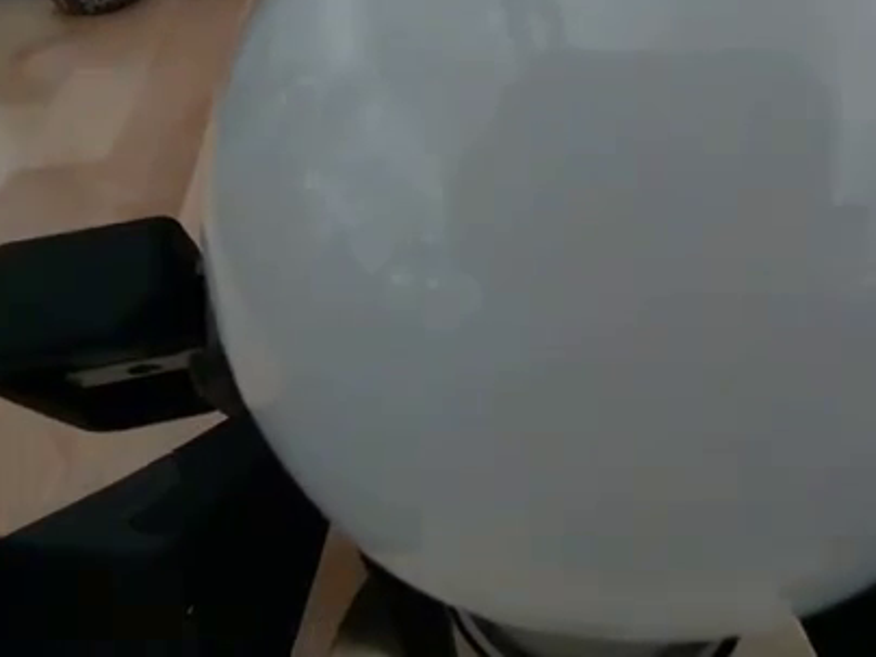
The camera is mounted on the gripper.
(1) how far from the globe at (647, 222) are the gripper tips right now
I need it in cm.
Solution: ~6.3 cm
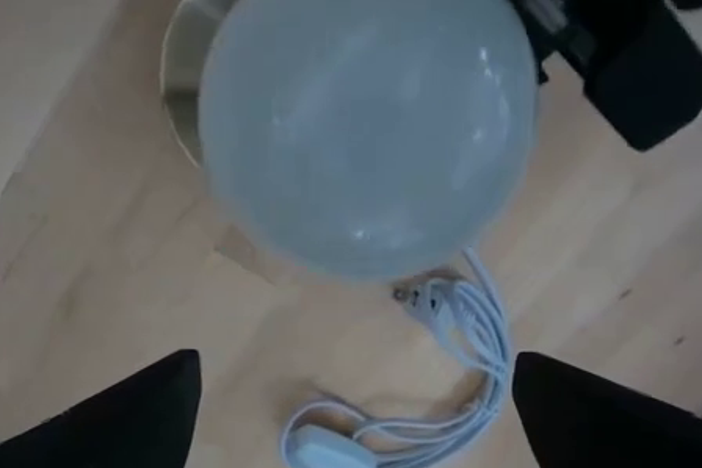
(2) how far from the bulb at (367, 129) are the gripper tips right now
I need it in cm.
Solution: ~4.9 cm
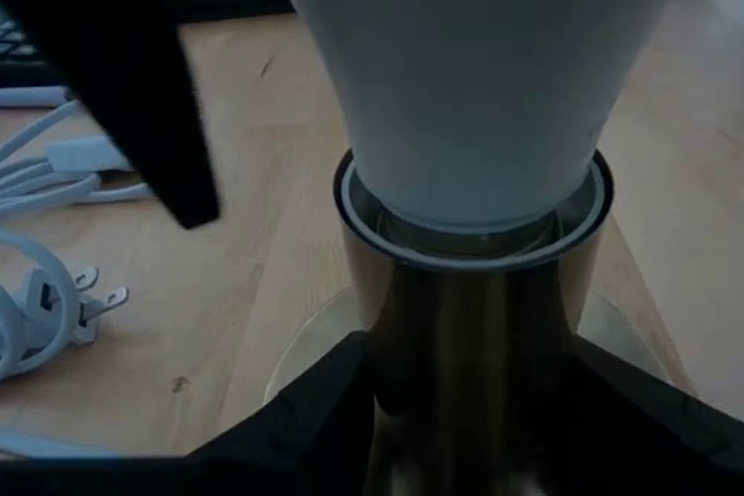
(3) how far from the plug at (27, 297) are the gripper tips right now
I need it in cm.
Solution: ~13.7 cm
